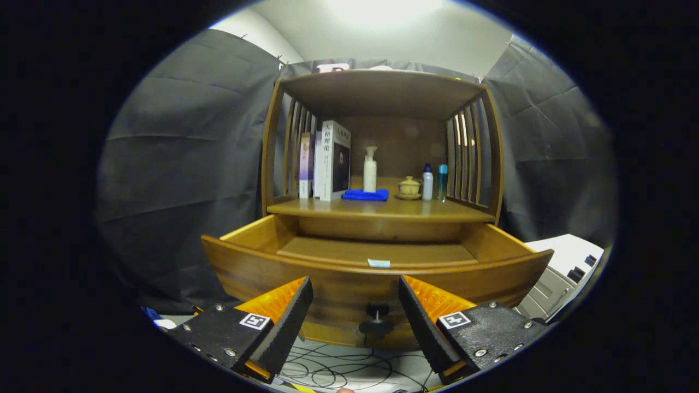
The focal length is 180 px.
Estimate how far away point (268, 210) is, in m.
0.363
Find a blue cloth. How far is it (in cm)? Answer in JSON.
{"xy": [355, 194], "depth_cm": 54.0}
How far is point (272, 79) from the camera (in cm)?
93.4
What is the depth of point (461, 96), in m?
0.330
